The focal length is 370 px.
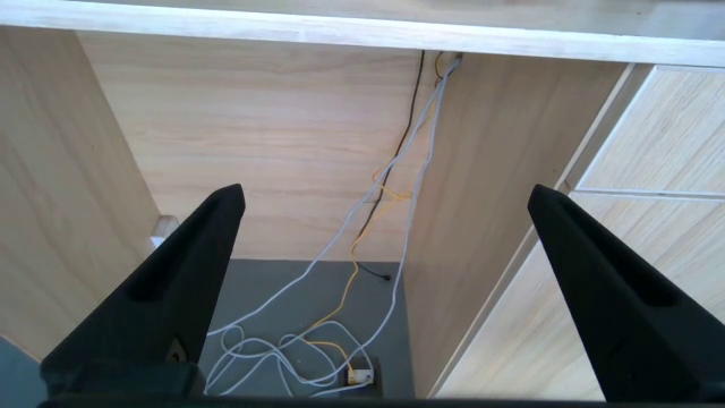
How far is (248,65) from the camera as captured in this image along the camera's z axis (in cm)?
83.5

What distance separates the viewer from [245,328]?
1.184 m

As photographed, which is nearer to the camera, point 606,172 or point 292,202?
point 606,172

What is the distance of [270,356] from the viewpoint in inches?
44.72

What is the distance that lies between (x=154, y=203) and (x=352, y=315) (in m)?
0.691

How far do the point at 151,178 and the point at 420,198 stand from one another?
29.94 inches

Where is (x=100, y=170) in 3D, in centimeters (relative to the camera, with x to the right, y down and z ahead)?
(-61.0, -10.2, 87.3)

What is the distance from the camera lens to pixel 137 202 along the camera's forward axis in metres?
1.030

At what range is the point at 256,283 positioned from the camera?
127.9 centimetres

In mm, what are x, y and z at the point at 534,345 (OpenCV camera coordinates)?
(263, 203, 599)

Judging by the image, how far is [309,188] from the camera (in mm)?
1100

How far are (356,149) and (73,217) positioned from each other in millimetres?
647

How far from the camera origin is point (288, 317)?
120.8 cm

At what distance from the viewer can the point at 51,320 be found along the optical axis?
76.4cm

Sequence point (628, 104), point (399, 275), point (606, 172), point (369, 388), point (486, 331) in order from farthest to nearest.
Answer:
point (399, 275) → point (369, 388) → point (486, 331) → point (606, 172) → point (628, 104)

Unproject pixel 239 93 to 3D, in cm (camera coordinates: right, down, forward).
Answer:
(-29.2, -28.1, 88.2)

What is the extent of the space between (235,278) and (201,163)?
1.438 feet

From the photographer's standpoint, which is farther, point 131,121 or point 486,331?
point 131,121

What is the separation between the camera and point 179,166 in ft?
3.401

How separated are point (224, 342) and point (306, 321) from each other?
251 millimetres

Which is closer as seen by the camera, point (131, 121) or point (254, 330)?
point (131, 121)

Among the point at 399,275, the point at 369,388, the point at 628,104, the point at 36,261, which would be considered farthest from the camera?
the point at 399,275

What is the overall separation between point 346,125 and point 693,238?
0.714 m
